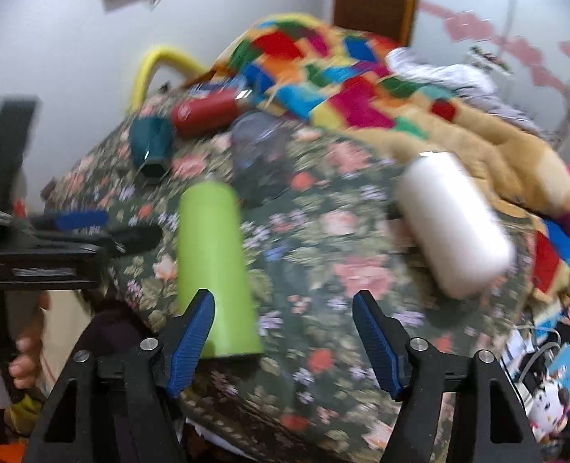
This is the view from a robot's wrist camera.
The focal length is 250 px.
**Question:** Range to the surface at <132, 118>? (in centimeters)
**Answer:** The depth is 49.3cm.

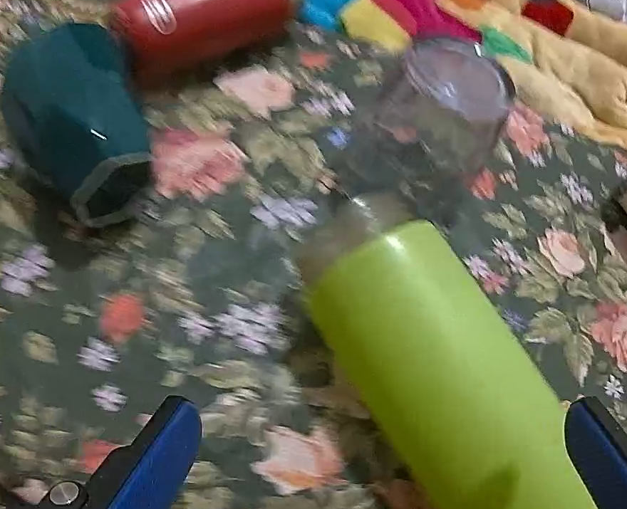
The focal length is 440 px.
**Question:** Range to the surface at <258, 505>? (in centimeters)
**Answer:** The depth is 15.4cm.

